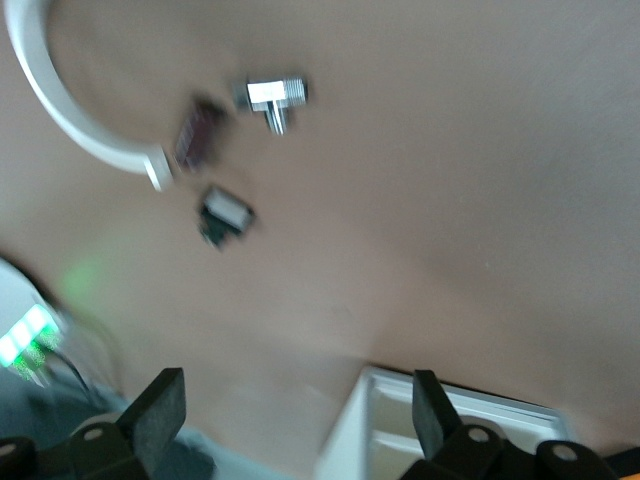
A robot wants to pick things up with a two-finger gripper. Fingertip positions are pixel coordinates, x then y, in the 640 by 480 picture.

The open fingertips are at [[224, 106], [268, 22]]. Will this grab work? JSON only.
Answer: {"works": false, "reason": "slips"}

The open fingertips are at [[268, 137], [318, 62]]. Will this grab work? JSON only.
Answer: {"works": true}

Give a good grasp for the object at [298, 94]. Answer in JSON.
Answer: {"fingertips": [[224, 90], [316, 106]]}

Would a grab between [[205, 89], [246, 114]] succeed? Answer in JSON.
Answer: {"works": false, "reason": "slips"}

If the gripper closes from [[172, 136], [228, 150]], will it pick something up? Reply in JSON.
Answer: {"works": true}

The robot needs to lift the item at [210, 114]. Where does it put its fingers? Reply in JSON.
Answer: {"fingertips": [[179, 118], [226, 148]]}

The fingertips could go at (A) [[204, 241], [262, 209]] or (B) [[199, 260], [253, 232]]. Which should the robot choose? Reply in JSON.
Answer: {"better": "A", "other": "slips"}

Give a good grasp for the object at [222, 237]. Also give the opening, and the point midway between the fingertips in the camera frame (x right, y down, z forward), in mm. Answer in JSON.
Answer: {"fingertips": [[191, 184], [254, 238]], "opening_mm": 83, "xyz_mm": [-100, -32, 392]}

